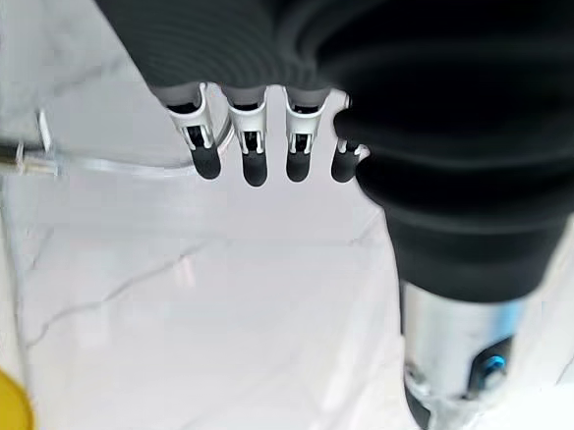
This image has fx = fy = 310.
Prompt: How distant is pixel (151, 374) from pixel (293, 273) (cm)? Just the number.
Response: 37.3

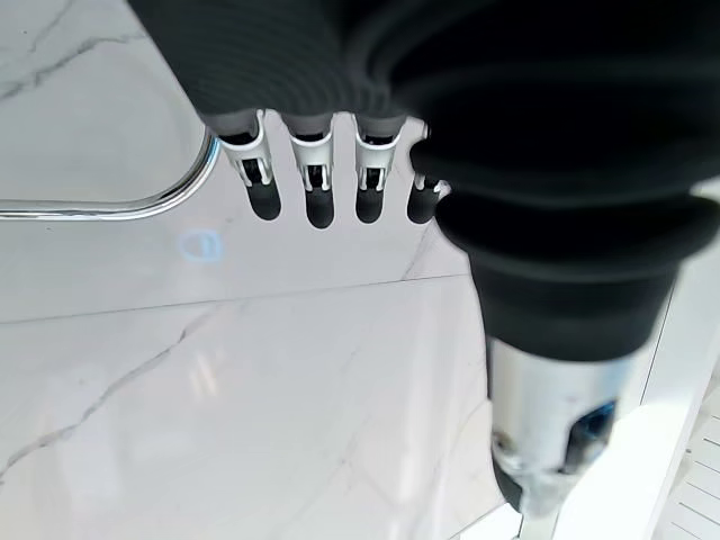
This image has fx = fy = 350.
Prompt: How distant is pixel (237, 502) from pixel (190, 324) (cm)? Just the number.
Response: 33.2

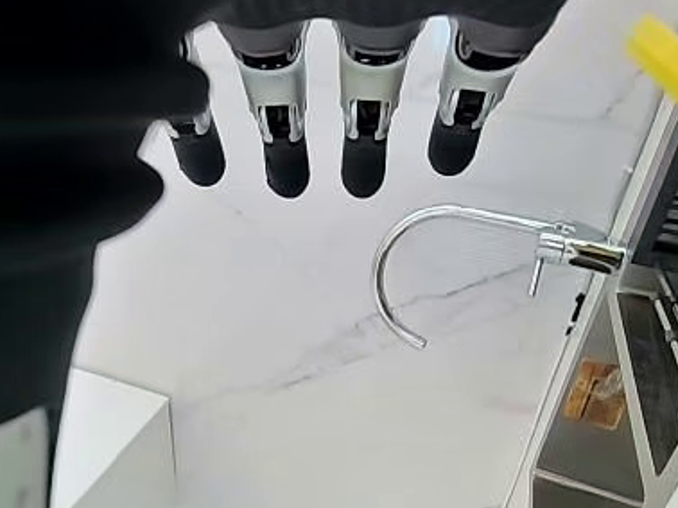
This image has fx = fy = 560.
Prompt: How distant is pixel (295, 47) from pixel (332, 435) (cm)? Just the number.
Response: 109.5

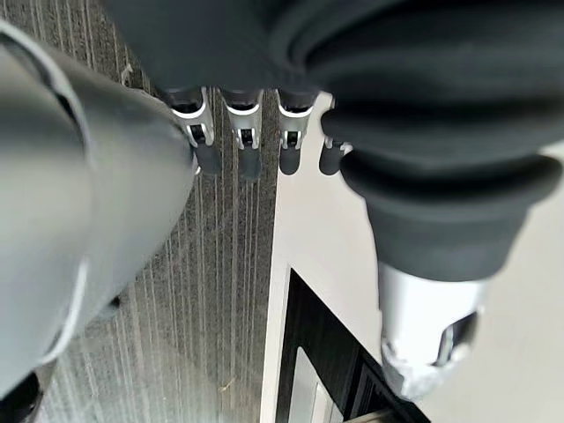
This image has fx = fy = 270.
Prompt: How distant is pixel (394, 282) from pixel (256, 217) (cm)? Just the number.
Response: 58.1

